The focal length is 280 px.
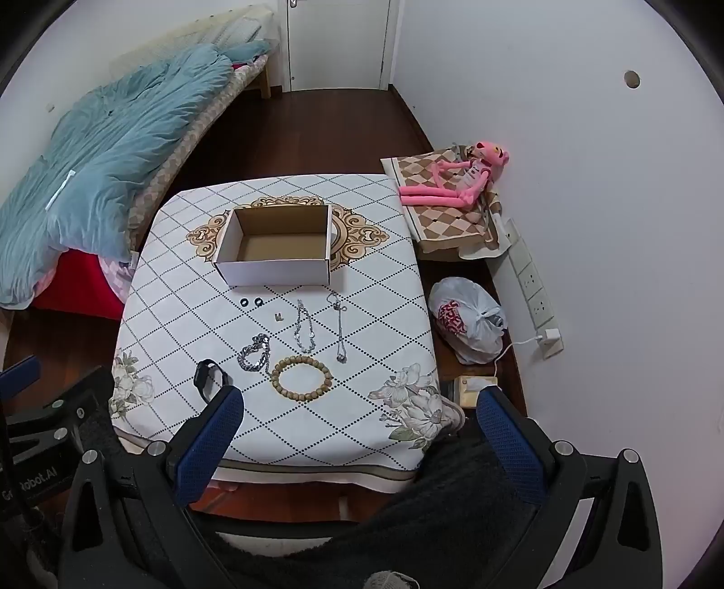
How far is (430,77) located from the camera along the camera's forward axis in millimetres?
1143

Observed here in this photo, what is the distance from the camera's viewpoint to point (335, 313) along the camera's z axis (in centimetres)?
43.7

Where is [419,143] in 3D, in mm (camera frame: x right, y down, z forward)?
(369, -1021, 1492)

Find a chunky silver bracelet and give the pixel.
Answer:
(255, 353)

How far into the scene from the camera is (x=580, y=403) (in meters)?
0.50

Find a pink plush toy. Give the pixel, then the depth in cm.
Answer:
(473, 192), 76.6 cm

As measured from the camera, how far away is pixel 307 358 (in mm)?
396

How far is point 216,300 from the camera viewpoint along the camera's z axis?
43.3 centimetres

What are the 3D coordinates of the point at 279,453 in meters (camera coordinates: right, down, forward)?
(-0.111, 0.199, 0.336)

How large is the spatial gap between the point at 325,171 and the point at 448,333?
101.9 cm

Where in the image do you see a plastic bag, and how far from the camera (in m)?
(466, 324), 0.742 m

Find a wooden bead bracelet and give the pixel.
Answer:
(302, 378)

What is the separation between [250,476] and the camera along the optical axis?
0.33 meters

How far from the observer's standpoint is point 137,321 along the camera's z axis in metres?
0.40

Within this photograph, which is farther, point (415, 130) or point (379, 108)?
point (379, 108)

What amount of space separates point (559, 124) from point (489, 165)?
32.6 cm

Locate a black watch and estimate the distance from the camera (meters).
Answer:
(209, 378), 0.372 meters

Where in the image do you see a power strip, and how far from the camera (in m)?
(534,290), 0.698 m

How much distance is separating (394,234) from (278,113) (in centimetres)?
183.2

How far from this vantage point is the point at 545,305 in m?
0.65

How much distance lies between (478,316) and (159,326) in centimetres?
78.2

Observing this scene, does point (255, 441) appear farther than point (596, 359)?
No

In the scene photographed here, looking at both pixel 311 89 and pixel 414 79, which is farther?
pixel 311 89
